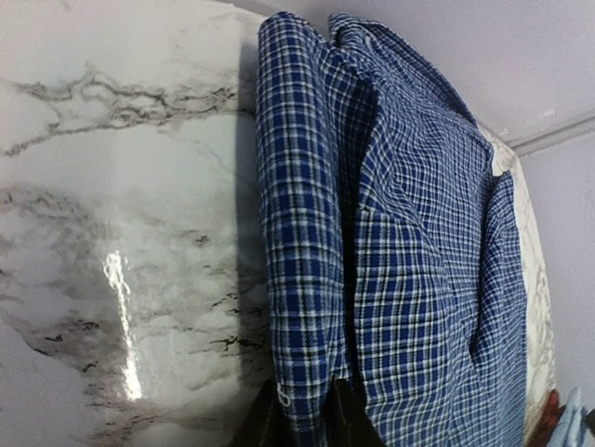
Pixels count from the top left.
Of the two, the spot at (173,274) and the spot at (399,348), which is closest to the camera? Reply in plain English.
The spot at (173,274) is closest.

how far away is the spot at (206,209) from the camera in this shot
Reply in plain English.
The spot at (206,209) sits about 99 millimetres away.

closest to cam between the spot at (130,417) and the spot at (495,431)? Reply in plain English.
Should be the spot at (130,417).

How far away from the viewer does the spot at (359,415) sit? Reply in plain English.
Its depth is about 69 millimetres.

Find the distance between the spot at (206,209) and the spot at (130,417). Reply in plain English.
Roughly 69 millimetres.

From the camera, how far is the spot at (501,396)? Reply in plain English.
Estimated at 177 millimetres.

